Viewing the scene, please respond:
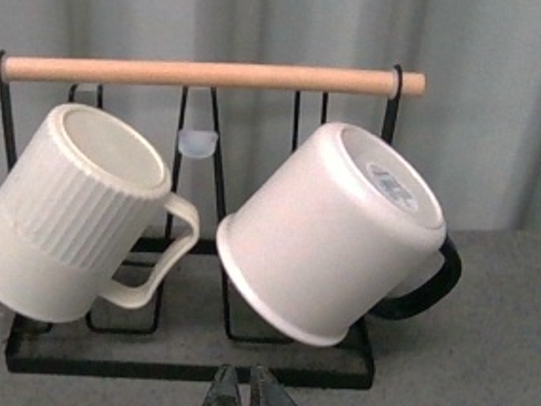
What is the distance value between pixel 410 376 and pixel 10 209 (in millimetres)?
267

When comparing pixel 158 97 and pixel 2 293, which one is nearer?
pixel 2 293

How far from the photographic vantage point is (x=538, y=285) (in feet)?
1.919

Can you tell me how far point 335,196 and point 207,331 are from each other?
167 mm

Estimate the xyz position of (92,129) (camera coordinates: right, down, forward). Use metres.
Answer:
(-0.096, -0.039, 0.399)

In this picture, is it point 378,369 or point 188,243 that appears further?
point 378,369

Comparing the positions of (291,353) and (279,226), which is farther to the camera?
(291,353)

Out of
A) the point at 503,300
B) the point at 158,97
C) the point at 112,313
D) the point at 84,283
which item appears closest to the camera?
the point at 84,283

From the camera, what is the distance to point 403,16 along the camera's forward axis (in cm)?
56.6

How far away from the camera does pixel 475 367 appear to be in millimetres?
499

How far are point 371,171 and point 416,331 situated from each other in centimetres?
17.3

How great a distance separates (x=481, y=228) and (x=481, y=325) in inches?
5.33

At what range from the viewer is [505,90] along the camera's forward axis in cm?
58.9

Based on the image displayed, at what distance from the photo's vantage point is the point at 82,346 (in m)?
0.471

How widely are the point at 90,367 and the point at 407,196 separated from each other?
0.211m

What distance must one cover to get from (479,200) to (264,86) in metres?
0.276

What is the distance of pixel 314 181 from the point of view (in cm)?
38.3

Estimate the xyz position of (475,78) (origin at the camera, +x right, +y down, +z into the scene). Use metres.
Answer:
(0.150, -0.092, 0.590)

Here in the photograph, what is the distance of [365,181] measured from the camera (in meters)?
0.375

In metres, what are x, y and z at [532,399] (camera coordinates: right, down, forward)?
(0.157, 0.119, 0.480)

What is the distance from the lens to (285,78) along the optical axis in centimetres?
43.1

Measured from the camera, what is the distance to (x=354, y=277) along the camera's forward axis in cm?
38.8

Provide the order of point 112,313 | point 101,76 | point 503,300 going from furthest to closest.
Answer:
point 503,300 → point 112,313 → point 101,76
